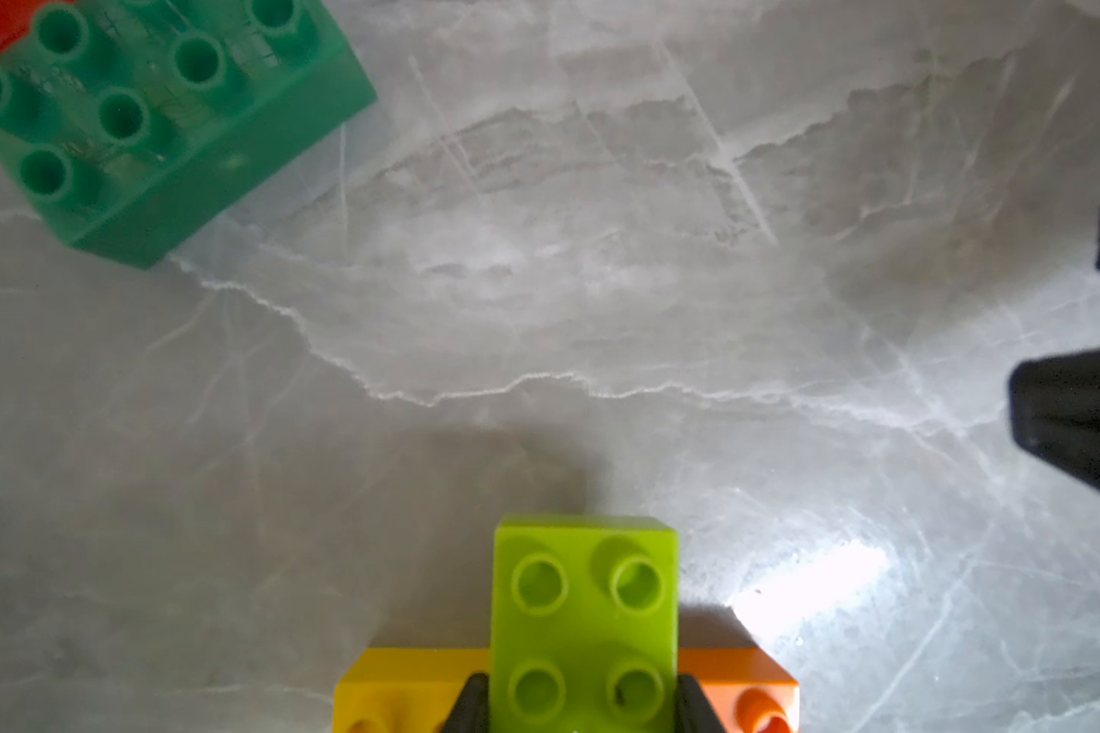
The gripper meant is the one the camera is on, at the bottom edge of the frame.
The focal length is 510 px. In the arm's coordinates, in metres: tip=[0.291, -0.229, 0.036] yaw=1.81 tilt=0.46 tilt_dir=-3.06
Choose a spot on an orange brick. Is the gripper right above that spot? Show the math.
Orange brick: at (771, 729)
Going straight down, the gripper lands at: (578, 706)
Gap right in the image ≈ 0.042 m
Gap up in the image ≈ -0.012 m
Image right, in the arm's axes = (cos(yaw), sin(yaw)) = (cos(1.81), sin(1.81)) = (-0.237, 0.972)
Image up, in the arm's axes = (-sin(yaw), cos(yaw)) = (-0.972, -0.237)
Move = gap right × image right + gap up × image up = 0.042 × (-0.237, 0.972) + (-0.012) × (-0.972, -0.237) = (0.002, 0.044) m
Goal = tip + move = (0.291, -0.229) + (0.002, 0.044) = (0.293, -0.185) m
Distance to move = √(0.002² + 0.044²) = 0.044 m
Lined up (within 0.02 m)? 0.044 ≥ 0.02, so no
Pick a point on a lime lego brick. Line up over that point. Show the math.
Lime lego brick: at (583, 602)
Going straight down, the gripper lands at: (578, 706)
Gap right in the image ≈ 0.000 m
Gap up in the image ≈ 0.023 m
Image right, in the arm's axes = (cos(yaw), sin(yaw)) = (cos(1.81), sin(1.81)) = (-0.237, 0.972)
Image up, in the arm's axes = (-sin(yaw), cos(yaw)) = (-0.972, -0.237)
Move = gap right × image right + gap up × image up = 0.000 × (-0.237, 0.972) + 0.023 × (-0.972, -0.237) = (-0.022, -0.005) m
Goal = tip + move = (0.291, -0.229) + (-0.022, -0.005) = (0.269, -0.234) m
Distance to move = √((-0.022)² + (-0.005)²) = 0.023 m
Lined up to begin with (within 0.02 m)? 0.023 ≥ 0.02, so no
